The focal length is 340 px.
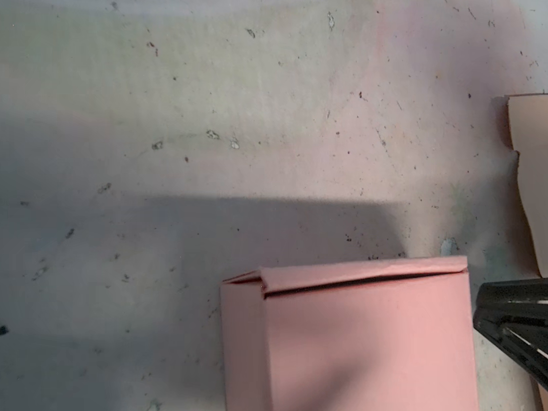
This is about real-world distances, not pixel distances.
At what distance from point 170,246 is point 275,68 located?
3.46 inches

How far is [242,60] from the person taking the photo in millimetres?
157

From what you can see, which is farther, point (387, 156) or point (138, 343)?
point (387, 156)

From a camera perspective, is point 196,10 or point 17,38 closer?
point 17,38

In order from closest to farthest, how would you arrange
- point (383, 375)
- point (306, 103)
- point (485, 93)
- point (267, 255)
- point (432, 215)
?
point (383, 375)
point (267, 255)
point (306, 103)
point (432, 215)
point (485, 93)

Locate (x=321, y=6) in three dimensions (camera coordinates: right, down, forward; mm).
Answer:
(26, -93, 181)

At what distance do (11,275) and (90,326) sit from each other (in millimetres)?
25

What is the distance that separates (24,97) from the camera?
124mm

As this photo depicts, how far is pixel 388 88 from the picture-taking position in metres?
0.194

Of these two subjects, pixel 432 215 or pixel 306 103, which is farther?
pixel 432 215

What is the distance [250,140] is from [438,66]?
0.147 metres

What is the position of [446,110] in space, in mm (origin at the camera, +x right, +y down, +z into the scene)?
(115, -58, 214)

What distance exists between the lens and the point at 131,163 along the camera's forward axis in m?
0.132

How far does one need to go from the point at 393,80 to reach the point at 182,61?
117 millimetres

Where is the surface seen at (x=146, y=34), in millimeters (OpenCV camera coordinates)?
(-45, -58, 142)

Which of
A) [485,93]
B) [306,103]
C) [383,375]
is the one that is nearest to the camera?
[383,375]

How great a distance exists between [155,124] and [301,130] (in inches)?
2.45

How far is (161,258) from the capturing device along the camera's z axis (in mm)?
130

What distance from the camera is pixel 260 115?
0.156m

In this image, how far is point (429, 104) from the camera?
20.7cm

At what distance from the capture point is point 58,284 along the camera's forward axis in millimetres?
117

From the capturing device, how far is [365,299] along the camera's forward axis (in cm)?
11.4

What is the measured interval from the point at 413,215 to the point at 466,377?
0.087 meters
